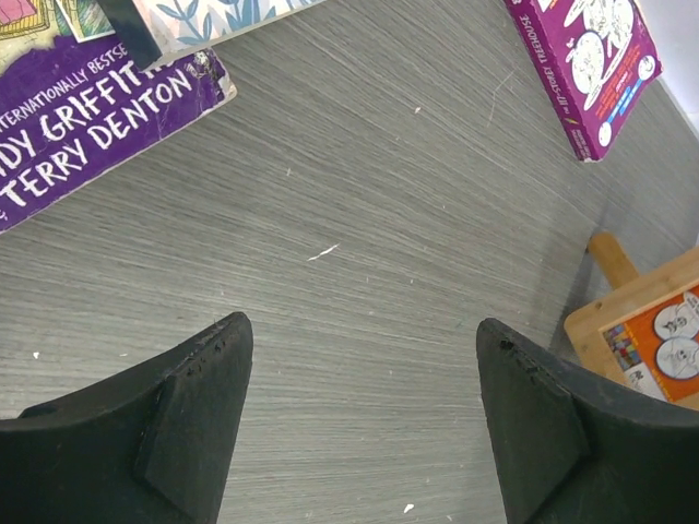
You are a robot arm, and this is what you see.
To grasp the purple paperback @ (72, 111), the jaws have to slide left.
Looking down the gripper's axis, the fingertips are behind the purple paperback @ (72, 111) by 85 mm.
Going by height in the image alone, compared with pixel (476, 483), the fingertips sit higher.
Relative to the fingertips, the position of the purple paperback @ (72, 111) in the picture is higher.
